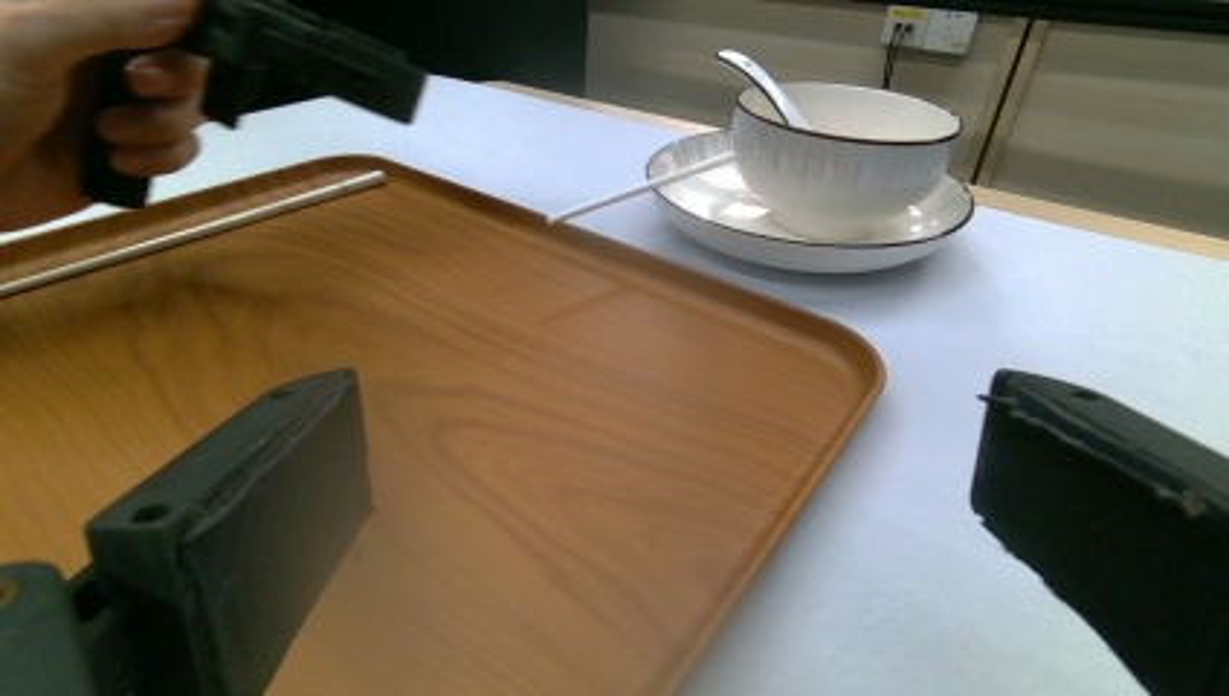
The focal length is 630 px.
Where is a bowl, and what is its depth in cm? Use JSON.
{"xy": [833, 172], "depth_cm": 29.8}
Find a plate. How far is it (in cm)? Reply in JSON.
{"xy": [885, 250], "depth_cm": 29.9}
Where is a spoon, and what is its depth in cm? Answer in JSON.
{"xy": [740, 65], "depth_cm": 36.2}
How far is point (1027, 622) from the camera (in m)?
0.17
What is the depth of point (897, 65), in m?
1.38
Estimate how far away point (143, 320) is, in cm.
27.8
